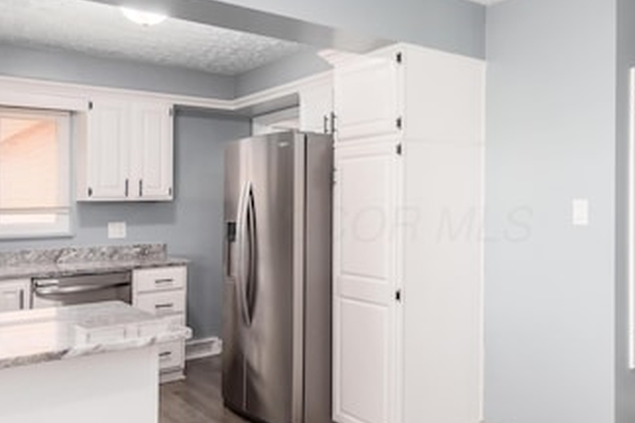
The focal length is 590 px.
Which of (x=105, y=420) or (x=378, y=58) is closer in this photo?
(x=105, y=420)

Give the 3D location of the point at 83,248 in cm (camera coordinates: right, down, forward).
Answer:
(-187, 31, 517)

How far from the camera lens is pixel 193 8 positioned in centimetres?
266

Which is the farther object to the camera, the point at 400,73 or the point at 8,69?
the point at 8,69

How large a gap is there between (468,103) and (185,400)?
2891 millimetres

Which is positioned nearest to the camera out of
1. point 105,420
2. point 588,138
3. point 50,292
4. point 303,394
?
point 105,420

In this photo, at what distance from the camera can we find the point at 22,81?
484 centimetres

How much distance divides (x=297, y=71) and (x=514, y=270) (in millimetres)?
2417

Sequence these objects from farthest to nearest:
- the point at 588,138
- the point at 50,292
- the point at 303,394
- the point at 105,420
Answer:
the point at 50,292, the point at 303,394, the point at 588,138, the point at 105,420

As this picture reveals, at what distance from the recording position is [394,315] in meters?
3.19

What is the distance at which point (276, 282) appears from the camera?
369 cm

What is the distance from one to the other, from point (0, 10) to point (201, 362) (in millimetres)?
3122

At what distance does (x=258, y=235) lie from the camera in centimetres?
383

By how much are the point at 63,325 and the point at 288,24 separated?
1.59 metres

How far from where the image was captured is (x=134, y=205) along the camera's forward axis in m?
5.49

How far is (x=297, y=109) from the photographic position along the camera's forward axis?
5.46 m

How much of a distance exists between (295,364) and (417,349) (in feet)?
2.56

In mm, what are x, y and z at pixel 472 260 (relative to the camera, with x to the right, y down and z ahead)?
(938, 295, 3418)

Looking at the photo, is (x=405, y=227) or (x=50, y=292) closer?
(x=405, y=227)

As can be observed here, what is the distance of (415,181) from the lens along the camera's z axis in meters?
3.20

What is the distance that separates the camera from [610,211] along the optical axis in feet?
8.93

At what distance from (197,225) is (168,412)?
2.05 meters

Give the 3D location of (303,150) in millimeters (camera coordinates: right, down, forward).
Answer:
(-62, -362, 3577)
